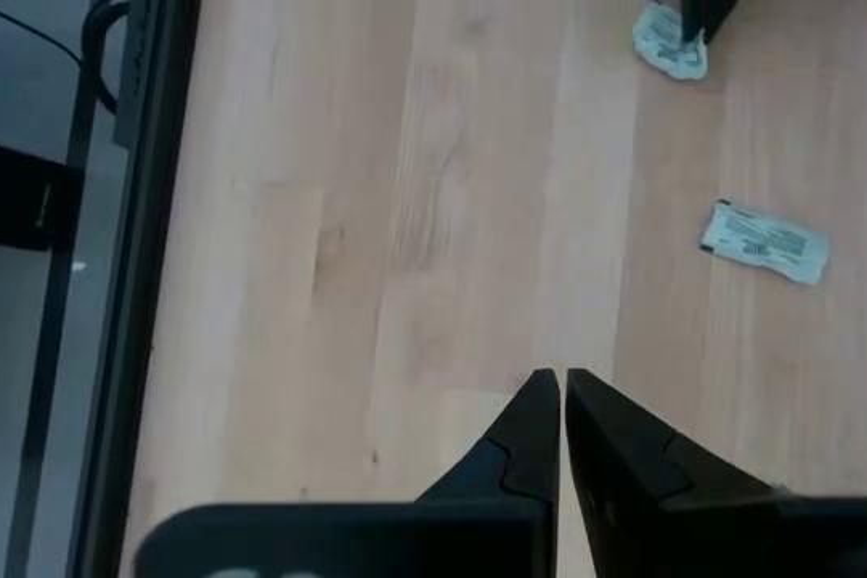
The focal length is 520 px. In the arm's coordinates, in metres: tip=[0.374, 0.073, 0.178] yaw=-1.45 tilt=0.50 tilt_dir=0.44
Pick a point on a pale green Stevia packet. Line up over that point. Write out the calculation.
Pale green Stevia packet: at (752, 238)
Spot straight below the gripper: (582, 368)
Error right in the image ≈ 0.090 m
Error up in the image ≈ 0.069 m
Image right, in the arm's axes = (cos(yaw), sin(yaw)) = (cos(-1.45), sin(-1.45)) = (0.121, -0.993)
Image up, in the arm's axes = (-sin(yaw), cos(yaw)) = (0.993, 0.121)
Move = error right × image right + error up × image up = 0.090 × (0.121, -0.993) + 0.069 × (0.993, 0.121) = (0.079, -0.081) m
Target = tip + move = (0.374, 0.073) + (0.079, -0.081) = (0.453, -0.008) m
Distance to move = √(0.079² + (-0.081)²) = 0.113 m
Lined up to begin with (within 0.02 m)? 0.113 ≥ 0.02, so no
